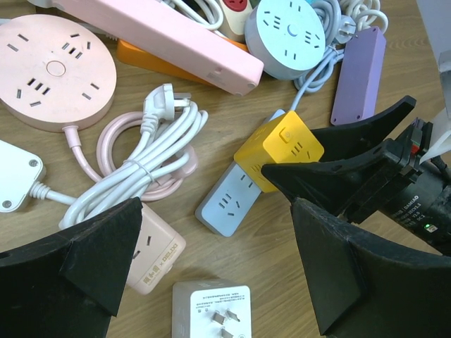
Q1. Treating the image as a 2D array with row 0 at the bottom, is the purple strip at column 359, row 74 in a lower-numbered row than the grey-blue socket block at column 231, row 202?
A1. no

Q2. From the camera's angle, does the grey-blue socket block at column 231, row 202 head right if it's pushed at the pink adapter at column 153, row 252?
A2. no

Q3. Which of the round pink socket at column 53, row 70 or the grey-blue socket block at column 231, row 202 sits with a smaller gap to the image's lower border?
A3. the grey-blue socket block

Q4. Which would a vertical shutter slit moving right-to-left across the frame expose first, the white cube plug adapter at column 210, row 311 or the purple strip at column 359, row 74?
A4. the purple strip

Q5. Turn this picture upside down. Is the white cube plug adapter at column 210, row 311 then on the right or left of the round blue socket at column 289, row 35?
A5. right

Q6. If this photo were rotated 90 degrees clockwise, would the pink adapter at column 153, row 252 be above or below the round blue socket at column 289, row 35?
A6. above

